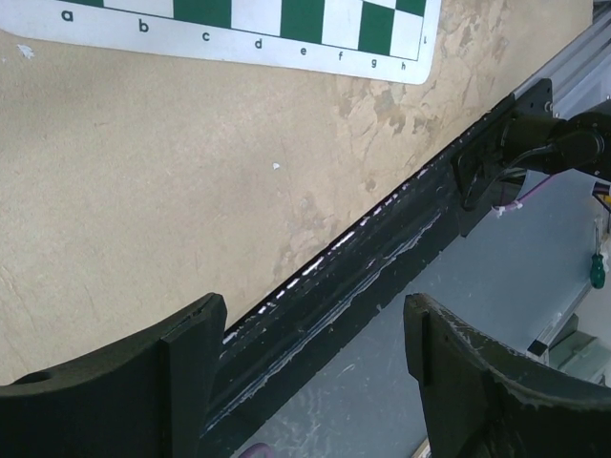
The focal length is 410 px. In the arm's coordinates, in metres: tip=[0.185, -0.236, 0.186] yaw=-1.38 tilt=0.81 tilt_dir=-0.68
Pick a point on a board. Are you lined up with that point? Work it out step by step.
Board: at (367, 38)
Where the gripper would land if lowered straight down: (165, 200)
Gap right in the image ≈ 0.174 m
Gap up in the image ≈ 0.112 m
Image right, in the arm's axes = (cos(yaw), sin(yaw)) = (cos(-1.38), sin(-1.38)) = (0.190, -0.982)
Image up, in the arm's axes = (-sin(yaw), cos(yaw)) = (0.982, 0.190)
Move = gap right × image right + gap up × image up = 0.174 × (0.190, -0.982) + 0.112 × (0.982, 0.190) = (0.143, -0.150) m
New position = tip + move = (0.185, -0.236) + (0.143, -0.150) = (0.328, -0.386) m
Distance to move = √(0.143² + (-0.150)²) = 0.207 m
Lined up (within 0.02 m)? 0.207 ≥ 0.02, so no
